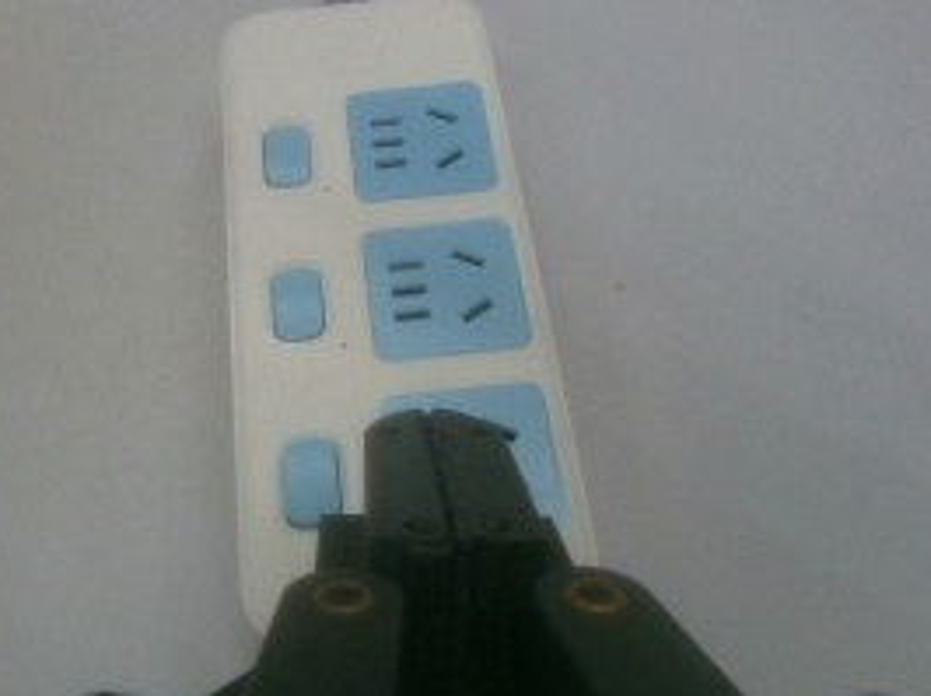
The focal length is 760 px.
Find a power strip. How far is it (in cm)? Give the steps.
Location: (390, 306)
Endpoints: (231, 325), (534, 268)
Span in pixels = √((534 - 231)² + (325 - 268)²) = 308 px
Real span ≈ 6.9 cm
Depth = focal length · real span / span in pixels = 760 · 6.9 / 308 = 17.0 cm
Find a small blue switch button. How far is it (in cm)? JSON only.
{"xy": [295, 288], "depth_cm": 17.1}
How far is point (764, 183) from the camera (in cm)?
21.1
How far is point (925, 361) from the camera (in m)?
0.192
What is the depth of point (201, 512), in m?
0.183
